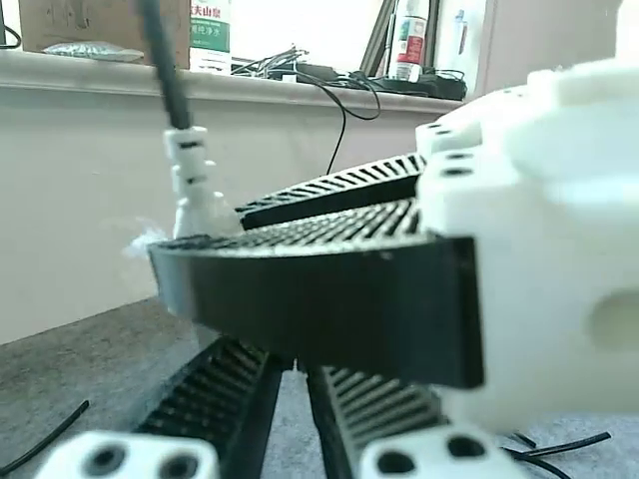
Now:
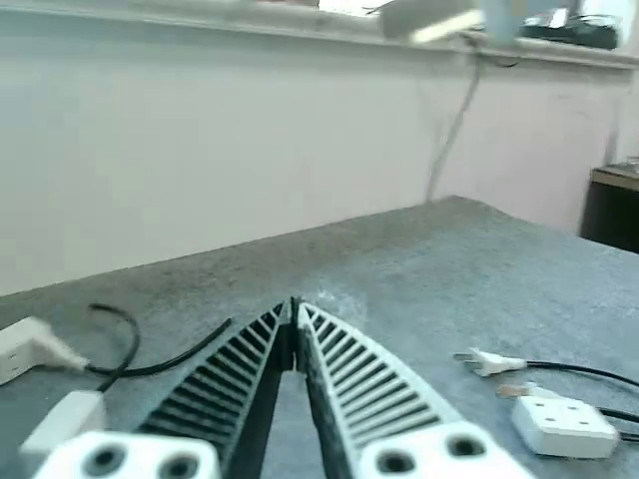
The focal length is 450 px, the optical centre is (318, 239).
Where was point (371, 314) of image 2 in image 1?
hidden
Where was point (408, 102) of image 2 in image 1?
[282, 153]
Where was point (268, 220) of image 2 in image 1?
[140, 280]
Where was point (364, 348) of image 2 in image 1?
on the gripper
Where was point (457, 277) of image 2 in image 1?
hidden
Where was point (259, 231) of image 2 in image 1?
[130, 293]
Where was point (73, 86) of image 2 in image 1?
out of view
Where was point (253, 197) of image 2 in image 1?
[120, 258]
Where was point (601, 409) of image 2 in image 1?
hidden
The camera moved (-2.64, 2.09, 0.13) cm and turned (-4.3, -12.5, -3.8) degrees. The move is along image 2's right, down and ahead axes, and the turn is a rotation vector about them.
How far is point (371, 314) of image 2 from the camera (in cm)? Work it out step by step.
In image 1: hidden, so can't triangulate
Estimated depth ≈ 41.3 cm
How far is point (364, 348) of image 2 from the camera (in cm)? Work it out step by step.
In image 1: it moves with the camera, so can't triangulate
Estimated depth ≈ 10.3 cm
